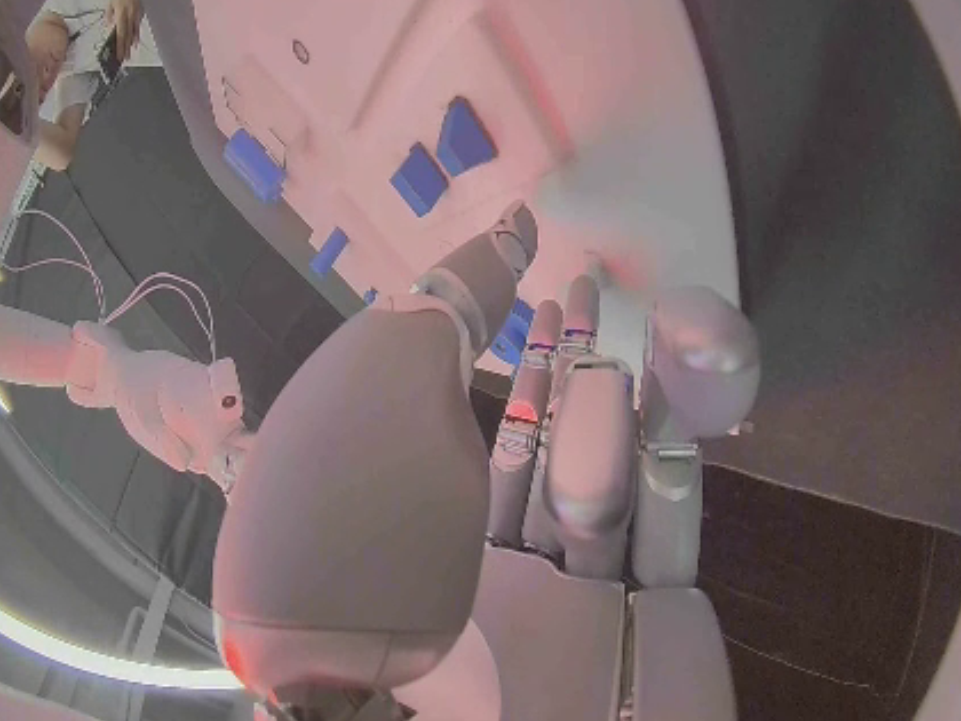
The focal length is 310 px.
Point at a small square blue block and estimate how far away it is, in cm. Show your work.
Position in the image: (419, 179)
Opposite edges: (405, 162), (437, 201)
Span in the image = √((437 - 405)² + (201 - 162)²) = 50 px
Real span ≈ 2.1 cm
Distance = focal length × real span / span in the image = 310 × 2.1 / 50 = 13.0 cm
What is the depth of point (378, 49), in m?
0.099
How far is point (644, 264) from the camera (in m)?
0.119
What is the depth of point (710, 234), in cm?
8.8
